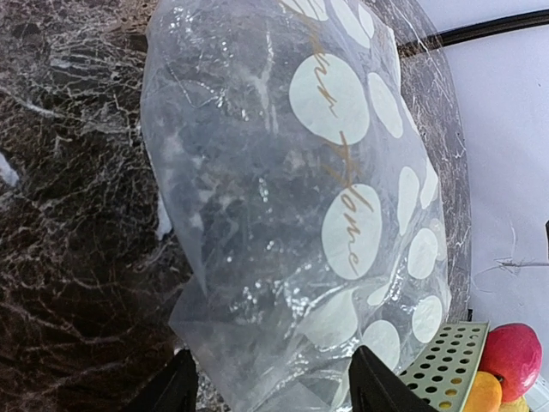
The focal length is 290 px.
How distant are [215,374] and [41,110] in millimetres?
105

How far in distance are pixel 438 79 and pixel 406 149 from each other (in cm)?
45.0

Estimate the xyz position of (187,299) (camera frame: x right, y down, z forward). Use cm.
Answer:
(-3.0, 3.4, 10.4)

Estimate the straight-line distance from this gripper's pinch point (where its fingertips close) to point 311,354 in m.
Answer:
0.02

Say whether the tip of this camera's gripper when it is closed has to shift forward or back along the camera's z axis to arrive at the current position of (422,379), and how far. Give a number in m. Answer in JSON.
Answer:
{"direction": "forward", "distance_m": 0.081}

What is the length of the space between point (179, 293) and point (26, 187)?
66 millimetres

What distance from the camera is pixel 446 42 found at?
0.60m

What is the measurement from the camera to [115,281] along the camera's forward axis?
0.286ft

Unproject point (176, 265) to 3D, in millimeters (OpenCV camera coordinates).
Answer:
(-33, 21, 103)

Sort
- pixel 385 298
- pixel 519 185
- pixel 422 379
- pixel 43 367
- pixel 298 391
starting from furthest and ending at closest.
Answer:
pixel 519 185 > pixel 422 379 > pixel 385 298 > pixel 298 391 > pixel 43 367

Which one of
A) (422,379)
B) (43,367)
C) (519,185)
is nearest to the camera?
(43,367)

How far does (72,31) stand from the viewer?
0.08 m

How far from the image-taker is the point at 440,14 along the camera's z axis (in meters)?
0.51

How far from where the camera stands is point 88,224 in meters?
0.08

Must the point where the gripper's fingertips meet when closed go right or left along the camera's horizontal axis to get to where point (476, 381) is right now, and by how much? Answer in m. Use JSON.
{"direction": "right", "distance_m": 0.155}

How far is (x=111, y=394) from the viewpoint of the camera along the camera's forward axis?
8.0 cm

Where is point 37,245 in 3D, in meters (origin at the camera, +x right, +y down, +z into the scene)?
(-0.070, 0.012, 0.070)

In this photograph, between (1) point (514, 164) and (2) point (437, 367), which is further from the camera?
(1) point (514, 164)

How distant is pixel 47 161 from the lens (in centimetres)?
7.4

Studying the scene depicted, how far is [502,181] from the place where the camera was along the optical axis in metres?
0.55

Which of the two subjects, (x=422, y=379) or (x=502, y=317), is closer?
(x=422, y=379)

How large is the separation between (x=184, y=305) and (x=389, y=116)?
0.366 feet

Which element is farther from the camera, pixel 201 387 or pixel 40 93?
pixel 201 387

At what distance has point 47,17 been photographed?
68mm

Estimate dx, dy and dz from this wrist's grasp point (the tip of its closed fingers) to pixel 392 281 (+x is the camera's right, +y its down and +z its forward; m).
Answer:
(0.063, -0.016, 0.049)

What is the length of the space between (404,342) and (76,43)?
8.13 inches
